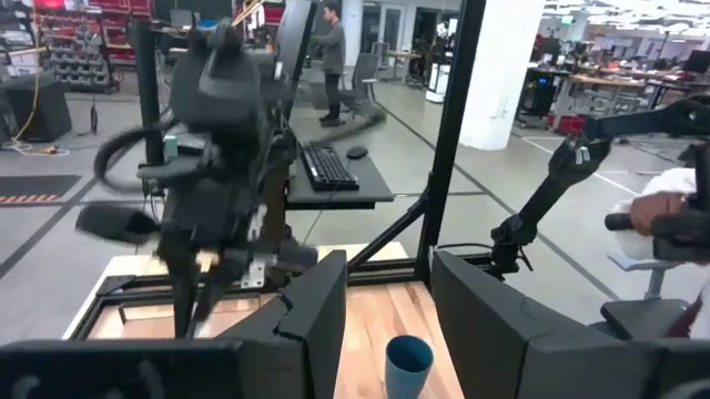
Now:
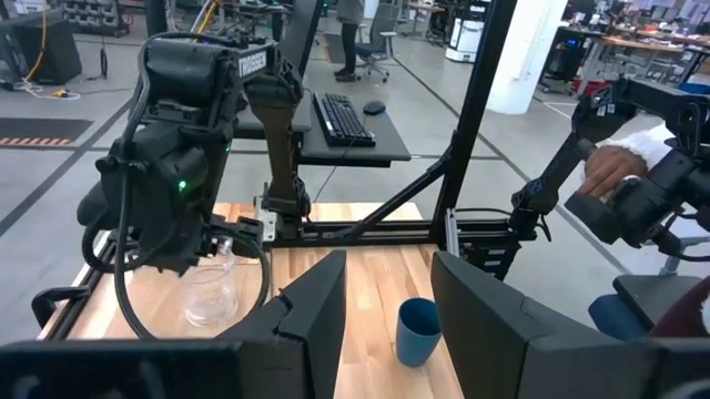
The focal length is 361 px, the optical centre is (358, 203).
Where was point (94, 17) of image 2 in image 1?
[86, 76]
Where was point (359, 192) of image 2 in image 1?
[345, 235]
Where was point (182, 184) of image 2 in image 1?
moved
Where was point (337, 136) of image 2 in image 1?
[322, 181]
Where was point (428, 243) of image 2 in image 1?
[414, 280]
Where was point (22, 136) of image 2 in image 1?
[9, 194]
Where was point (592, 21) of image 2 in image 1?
[559, 62]
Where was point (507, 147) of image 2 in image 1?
[491, 182]
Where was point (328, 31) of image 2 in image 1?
[313, 80]
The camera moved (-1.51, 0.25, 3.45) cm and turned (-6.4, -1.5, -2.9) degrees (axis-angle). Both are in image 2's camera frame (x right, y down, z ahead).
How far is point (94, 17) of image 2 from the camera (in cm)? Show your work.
In image 1: (86, 76)
Lens distortion: small
With the camera's turn undone = (86, 76) rotated by (6.4, 1.5, 2.9) degrees = (96, 18)
Shift in x = 96 - 94 = 2 px, too small to triangulate
Depth ~ 440.6 cm
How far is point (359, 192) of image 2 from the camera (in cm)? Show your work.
In image 1: (345, 235)
Lens distortion: small
With the camera's turn undone = (345, 235) rotated by (6.4, 1.5, 2.9) degrees = (354, 194)
Shift in x = 354 - 359 = -5 px, too small to triangulate
Depth ~ 253.1 cm
